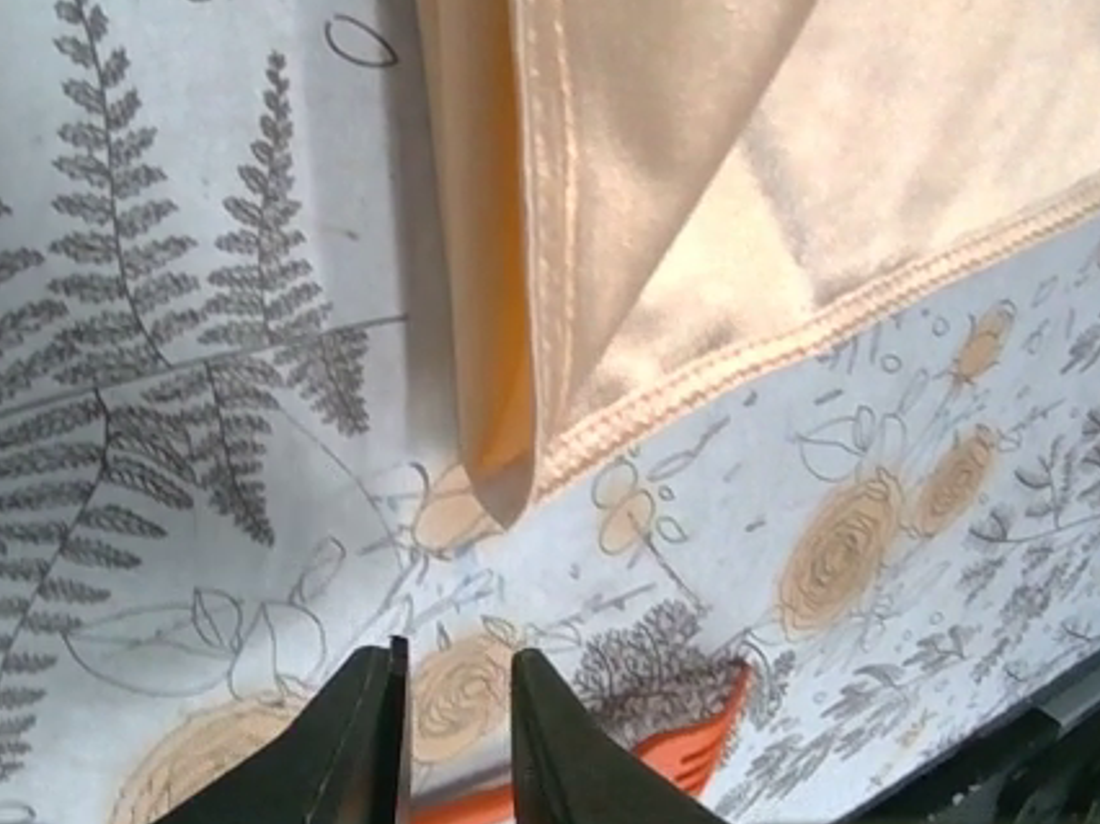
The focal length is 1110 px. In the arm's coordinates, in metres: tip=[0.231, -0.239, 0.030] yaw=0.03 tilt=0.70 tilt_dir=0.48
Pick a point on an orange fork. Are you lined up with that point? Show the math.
Orange fork: at (473, 814)
Where the gripper would land if it went straight down: (365, 581)
Gap right in the image: about 0.016 m
Gap up in the image: about -0.057 m
Image right, in the arm's axes = (cos(yaw), sin(yaw)) = (cos(0.03), sin(0.03)) = (1.000, 0.030)
Image up, in the arm's axes = (-sin(yaw), cos(yaw)) = (-0.030, 1.000)
Move = gap right * image right + gap up * image up = 0.016 * (1.000, 0.030) + (-0.057) * (-0.030, 1.000) = (0.018, -0.057) m
Goal = tip + move = (0.231, -0.239) + (0.018, -0.057) = (0.249, -0.296) m
Distance to move = sqrt(0.018^2 + (-0.057)^2) = 0.060 m
Lined up (within 0.02 m)? 0.060 >= 0.02, so no
